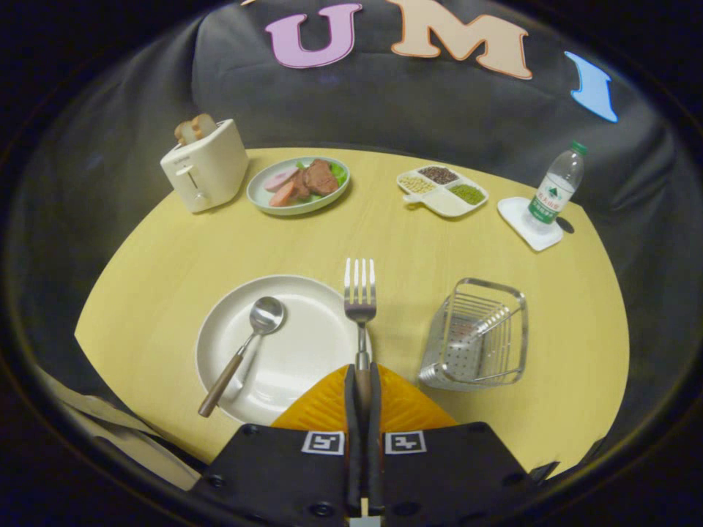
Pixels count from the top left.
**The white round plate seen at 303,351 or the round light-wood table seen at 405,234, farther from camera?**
the round light-wood table

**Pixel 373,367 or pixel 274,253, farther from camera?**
pixel 274,253

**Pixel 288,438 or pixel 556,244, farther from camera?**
pixel 556,244

